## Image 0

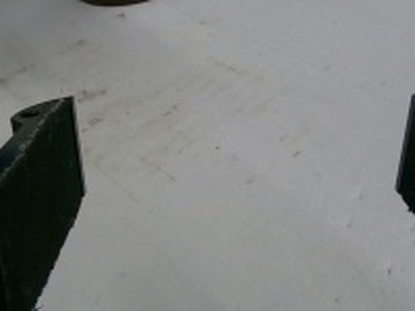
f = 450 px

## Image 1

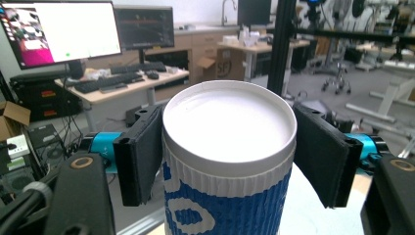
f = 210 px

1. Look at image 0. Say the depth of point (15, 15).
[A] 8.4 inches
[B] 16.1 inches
B
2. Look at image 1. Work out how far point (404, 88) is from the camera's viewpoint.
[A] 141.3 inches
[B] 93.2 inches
B
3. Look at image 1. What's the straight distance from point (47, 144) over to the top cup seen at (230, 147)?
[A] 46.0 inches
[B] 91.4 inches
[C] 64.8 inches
C
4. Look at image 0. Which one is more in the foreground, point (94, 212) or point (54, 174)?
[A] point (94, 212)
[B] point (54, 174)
B
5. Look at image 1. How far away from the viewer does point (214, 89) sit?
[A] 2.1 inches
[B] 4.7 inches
B
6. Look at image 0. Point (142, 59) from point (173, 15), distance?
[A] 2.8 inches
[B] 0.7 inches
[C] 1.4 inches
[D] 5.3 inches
A
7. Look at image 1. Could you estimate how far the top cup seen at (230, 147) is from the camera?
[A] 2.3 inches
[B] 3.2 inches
B
